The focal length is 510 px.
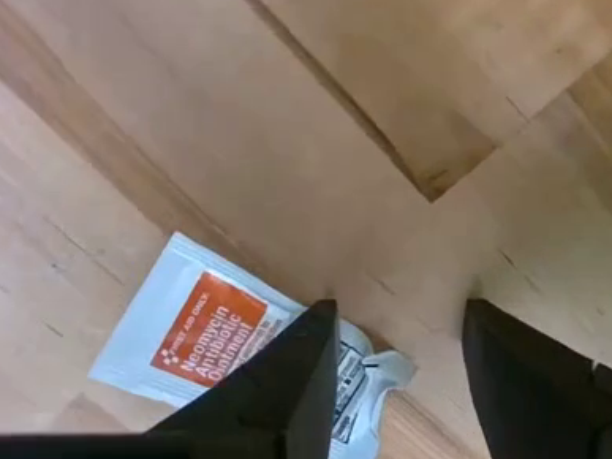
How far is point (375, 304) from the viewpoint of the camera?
10.1 centimetres

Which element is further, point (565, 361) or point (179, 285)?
point (179, 285)

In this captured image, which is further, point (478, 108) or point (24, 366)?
point (24, 366)

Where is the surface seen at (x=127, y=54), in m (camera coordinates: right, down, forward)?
(-0.030, -0.030, 0.092)

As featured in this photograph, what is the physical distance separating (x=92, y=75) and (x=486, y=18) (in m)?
0.067

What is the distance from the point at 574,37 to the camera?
81 millimetres

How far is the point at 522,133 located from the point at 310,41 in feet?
0.131

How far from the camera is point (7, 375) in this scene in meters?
0.117

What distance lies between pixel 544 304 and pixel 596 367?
0.094ft

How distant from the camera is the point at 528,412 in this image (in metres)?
0.072

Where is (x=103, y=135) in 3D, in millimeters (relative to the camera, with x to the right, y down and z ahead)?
(-36, -17, 97)

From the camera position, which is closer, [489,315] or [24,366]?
[489,315]

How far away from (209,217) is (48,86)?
0.035m

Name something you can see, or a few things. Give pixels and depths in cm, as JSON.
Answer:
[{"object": "white-orange sachet", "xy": [201, 337], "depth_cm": 10.8}]

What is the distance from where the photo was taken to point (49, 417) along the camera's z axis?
119 mm

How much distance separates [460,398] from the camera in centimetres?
10.5

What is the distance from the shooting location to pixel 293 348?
0.080 m

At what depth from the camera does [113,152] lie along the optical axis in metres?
0.098
